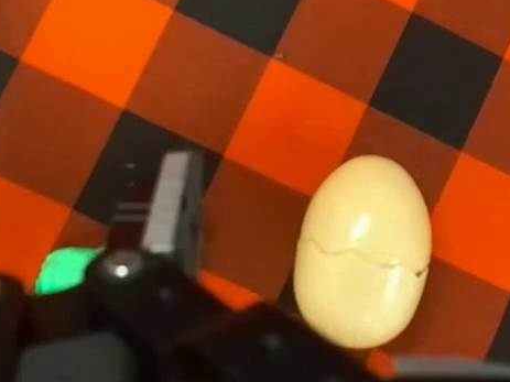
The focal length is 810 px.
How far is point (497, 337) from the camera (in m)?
0.313
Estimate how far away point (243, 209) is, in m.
0.303
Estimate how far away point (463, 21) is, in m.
0.321
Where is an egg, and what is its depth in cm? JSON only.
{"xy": [366, 232], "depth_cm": 26.6}
